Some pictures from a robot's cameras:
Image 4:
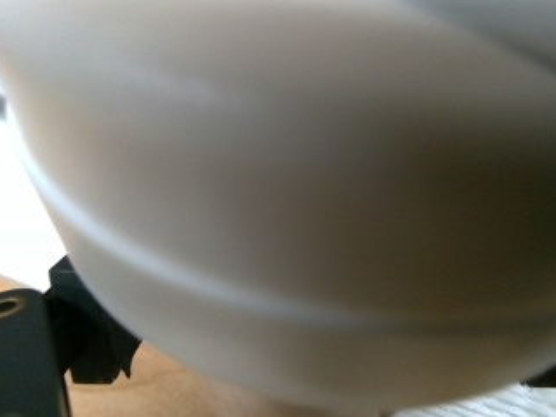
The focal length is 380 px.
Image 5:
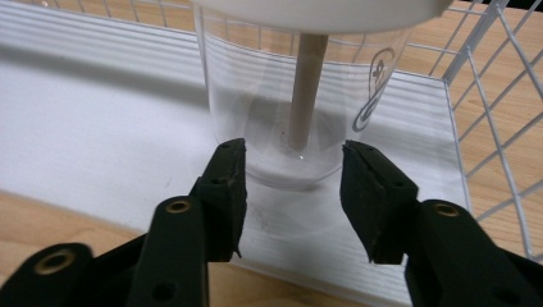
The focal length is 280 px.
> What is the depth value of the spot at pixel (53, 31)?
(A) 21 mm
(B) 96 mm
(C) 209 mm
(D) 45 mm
(C) 209 mm
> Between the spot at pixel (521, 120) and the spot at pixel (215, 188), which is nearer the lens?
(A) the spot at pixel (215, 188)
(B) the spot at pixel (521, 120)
(A) the spot at pixel (215, 188)
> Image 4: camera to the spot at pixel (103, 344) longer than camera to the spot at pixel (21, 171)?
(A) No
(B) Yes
(A) No
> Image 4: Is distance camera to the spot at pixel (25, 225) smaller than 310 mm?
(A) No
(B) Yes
(B) Yes
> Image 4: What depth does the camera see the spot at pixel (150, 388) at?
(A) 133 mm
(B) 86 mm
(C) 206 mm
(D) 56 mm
(A) 133 mm
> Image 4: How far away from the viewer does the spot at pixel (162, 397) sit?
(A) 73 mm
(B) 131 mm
(B) 131 mm
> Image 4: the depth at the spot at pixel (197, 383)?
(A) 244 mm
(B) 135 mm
(B) 135 mm
